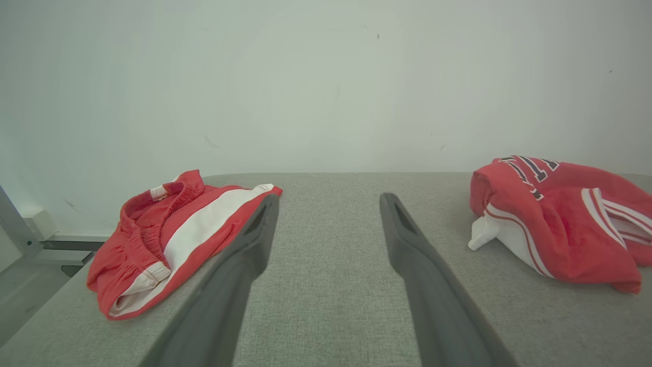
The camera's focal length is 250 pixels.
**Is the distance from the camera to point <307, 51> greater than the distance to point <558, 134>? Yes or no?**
no

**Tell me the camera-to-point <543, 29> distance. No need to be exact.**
0.50 m

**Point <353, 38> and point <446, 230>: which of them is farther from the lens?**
point <353, 38>

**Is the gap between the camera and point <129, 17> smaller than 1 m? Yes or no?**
yes

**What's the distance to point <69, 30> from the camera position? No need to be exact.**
0.48 m

